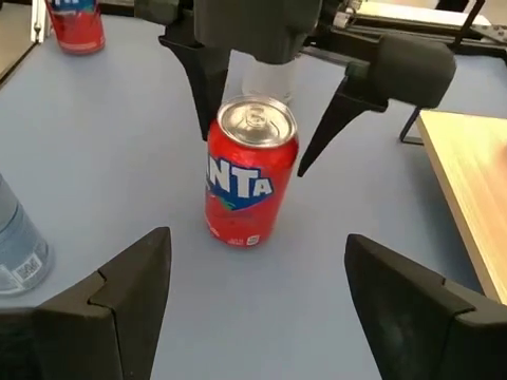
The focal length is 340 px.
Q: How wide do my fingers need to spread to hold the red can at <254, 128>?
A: approx. 5.8 cm
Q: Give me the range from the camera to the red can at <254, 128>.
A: approx. 22.1 cm
